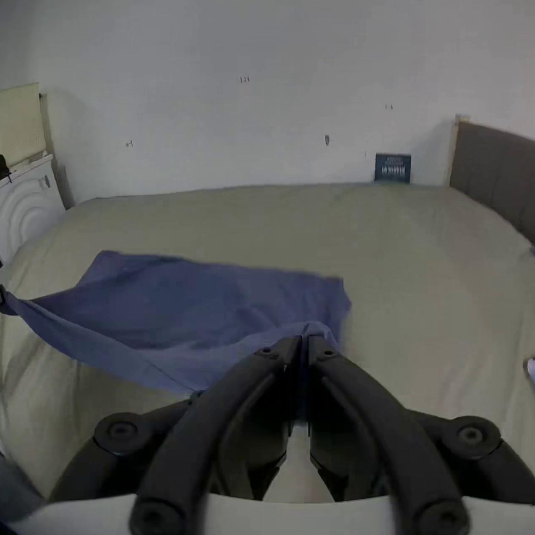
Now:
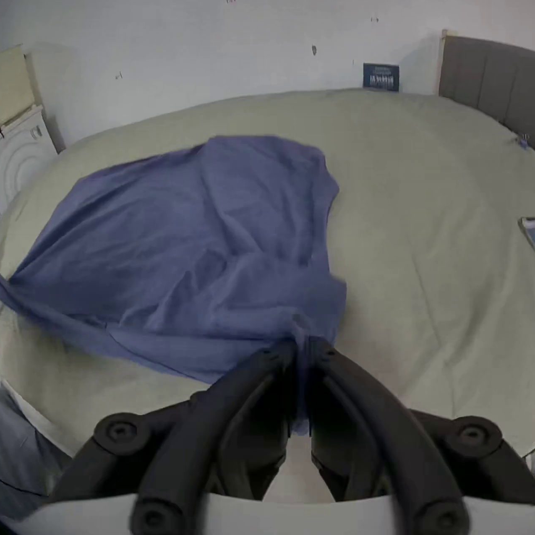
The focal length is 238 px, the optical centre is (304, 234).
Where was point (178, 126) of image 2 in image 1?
[186, 222]
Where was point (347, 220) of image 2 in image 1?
hidden
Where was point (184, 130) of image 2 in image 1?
[192, 232]
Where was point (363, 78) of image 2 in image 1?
[375, 169]
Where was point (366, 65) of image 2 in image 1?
[378, 155]
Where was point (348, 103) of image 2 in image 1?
[361, 211]
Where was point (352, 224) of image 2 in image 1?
hidden
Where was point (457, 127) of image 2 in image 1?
[472, 243]
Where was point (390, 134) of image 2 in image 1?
[405, 265]
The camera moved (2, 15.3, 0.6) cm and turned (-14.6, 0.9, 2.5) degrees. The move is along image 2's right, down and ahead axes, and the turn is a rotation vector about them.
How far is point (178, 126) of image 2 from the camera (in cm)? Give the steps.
In image 1: (186, 222)
Lens distortion: too large to triangulate
Depth by eye: about 65.0 cm
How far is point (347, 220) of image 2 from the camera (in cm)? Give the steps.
In image 1: hidden, so can't triangulate
Depth by eye: about 29.3 cm
